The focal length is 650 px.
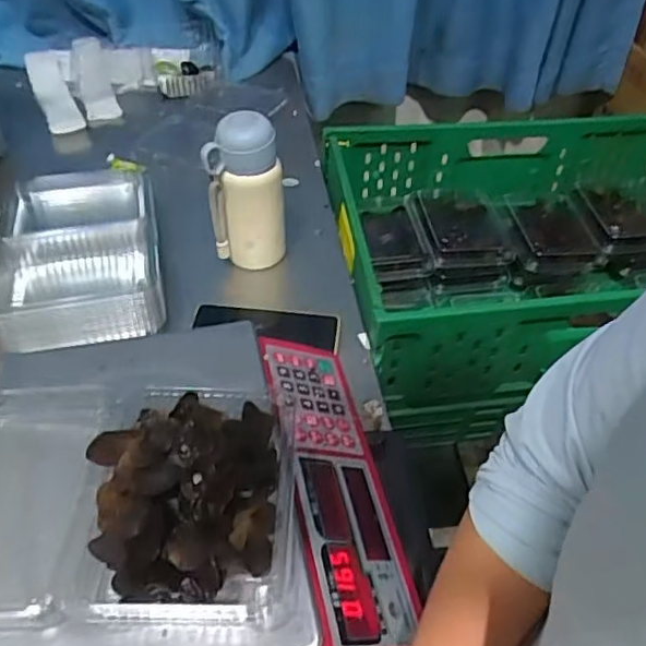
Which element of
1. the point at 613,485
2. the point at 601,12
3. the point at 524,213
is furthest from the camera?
the point at 601,12

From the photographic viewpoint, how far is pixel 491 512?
0.403m

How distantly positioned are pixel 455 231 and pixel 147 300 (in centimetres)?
50.8

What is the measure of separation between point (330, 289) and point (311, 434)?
0.320 m

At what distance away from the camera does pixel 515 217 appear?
3.315 ft

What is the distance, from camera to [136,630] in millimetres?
408

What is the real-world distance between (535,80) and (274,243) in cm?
80.0

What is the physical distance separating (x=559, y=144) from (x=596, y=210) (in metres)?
0.122

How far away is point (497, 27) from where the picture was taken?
1.194m

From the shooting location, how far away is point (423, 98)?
1.377 m

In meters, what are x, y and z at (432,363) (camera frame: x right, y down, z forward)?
(0.130, 0.048, 0.764)

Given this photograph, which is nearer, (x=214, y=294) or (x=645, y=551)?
(x=645, y=551)

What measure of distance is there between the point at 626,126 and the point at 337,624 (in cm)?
91.7

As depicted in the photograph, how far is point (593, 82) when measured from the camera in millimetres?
1345

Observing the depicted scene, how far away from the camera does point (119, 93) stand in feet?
3.742

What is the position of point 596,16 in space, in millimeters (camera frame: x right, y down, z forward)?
(530, -593, 1220)

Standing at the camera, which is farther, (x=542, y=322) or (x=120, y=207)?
(x=120, y=207)

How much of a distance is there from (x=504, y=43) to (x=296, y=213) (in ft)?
2.071

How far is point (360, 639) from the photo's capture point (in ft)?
1.469

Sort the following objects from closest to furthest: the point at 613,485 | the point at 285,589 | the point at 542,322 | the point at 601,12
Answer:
1. the point at 613,485
2. the point at 285,589
3. the point at 542,322
4. the point at 601,12

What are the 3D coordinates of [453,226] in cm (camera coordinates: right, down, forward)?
(20.2, -15.0, 99.1)

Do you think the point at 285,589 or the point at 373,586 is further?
the point at 373,586

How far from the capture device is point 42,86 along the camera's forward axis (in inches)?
45.98
